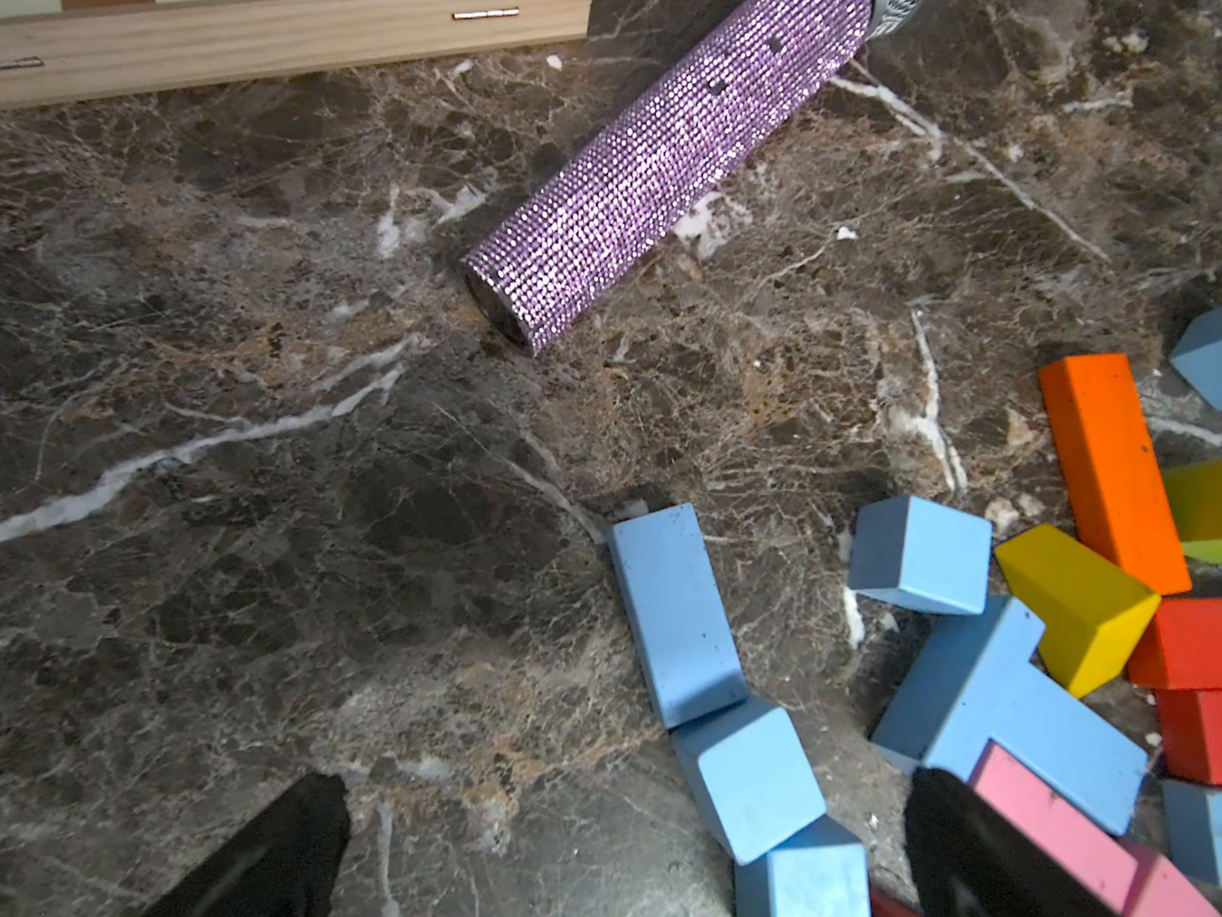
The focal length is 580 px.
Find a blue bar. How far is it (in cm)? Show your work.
Position in the image: (675, 611)
Edge pixels: (631, 630), (721, 603)
Apparent size = √((721 - 631)² + (630 - 603)²) = 94 px
Real size ≈ 3.0 cm
Depth = focal length × real size / apparent size = 580 × 3.0 / 94 = 18.5 cm
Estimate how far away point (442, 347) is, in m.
0.20
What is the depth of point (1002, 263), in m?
0.25
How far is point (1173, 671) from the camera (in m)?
0.20
